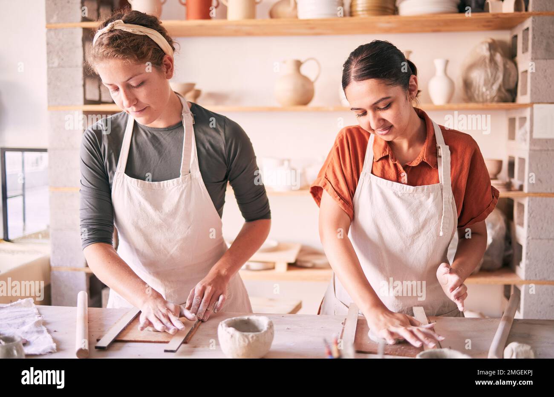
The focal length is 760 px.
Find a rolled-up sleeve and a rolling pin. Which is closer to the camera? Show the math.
Rolled-up sleeve: pixel (94, 193), depth ≈ 219.4 cm
Rolling pin: pixel (82, 326), depth ≈ 190.7 cm
Comparison: 190.7 < 219.4
Closer to the camera: rolling pin
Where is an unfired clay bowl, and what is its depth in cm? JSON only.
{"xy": [246, 336], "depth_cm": 177.0}
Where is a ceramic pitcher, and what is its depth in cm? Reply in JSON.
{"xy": [295, 84], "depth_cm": 342.9}
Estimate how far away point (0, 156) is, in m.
3.629
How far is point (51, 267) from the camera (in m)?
3.622
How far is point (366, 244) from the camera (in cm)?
220.7
